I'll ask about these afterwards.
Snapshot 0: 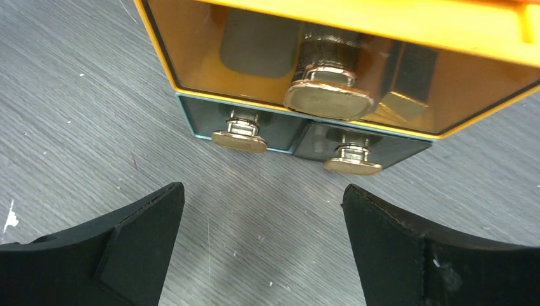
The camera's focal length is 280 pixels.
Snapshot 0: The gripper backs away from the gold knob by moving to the left.
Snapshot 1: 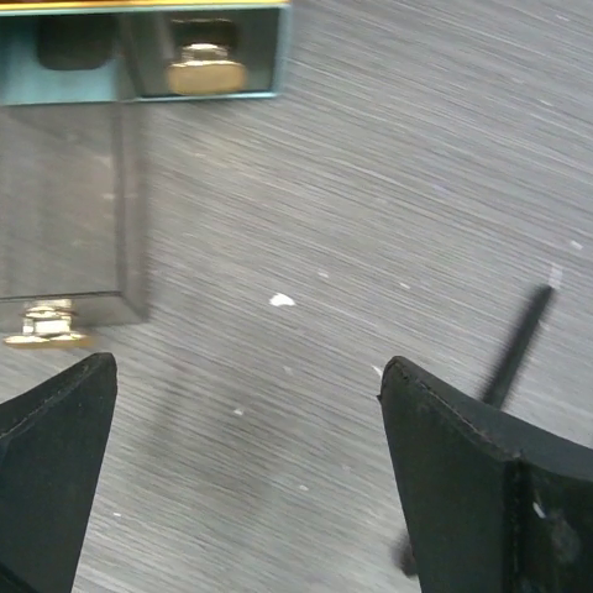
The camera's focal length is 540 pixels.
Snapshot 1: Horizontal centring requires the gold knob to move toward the right.
